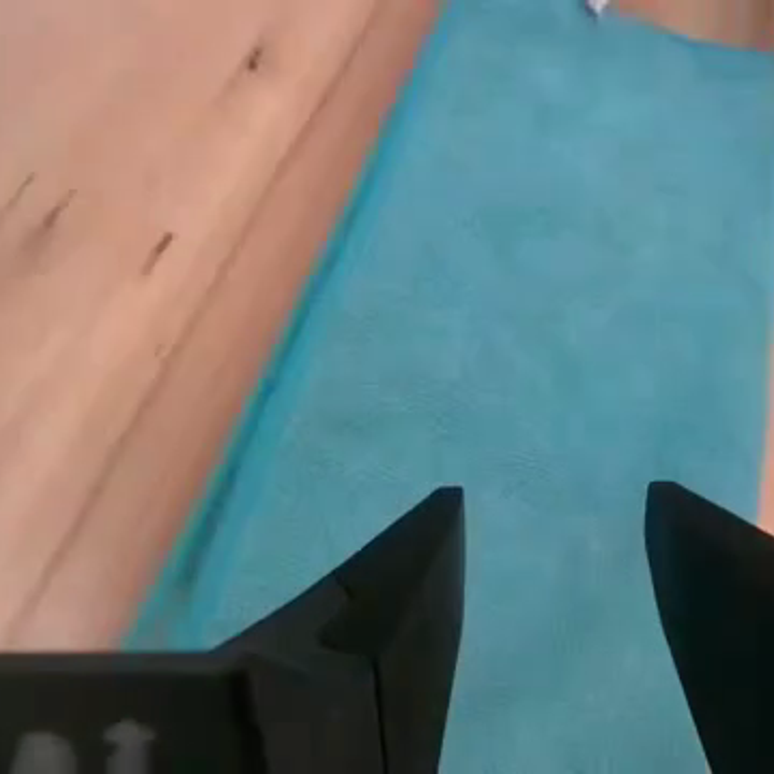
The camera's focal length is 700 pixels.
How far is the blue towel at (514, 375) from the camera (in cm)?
22.0
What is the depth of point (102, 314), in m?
0.17
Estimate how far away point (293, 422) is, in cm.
18.1
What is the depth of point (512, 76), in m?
0.26
